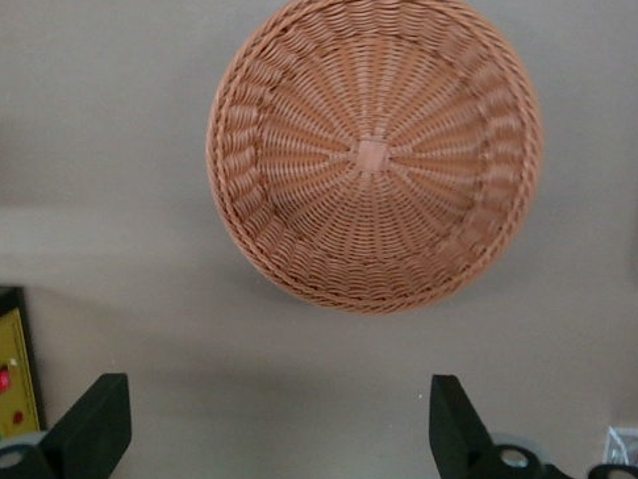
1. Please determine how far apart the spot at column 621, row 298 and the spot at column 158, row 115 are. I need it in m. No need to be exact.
0.50 m
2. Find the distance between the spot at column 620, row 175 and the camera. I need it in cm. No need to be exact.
48 cm
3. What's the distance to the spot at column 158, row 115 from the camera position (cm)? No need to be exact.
50 cm
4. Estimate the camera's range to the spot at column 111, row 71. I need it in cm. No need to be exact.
50 cm
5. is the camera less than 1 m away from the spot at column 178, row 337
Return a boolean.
true
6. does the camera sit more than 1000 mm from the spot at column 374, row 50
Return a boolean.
false
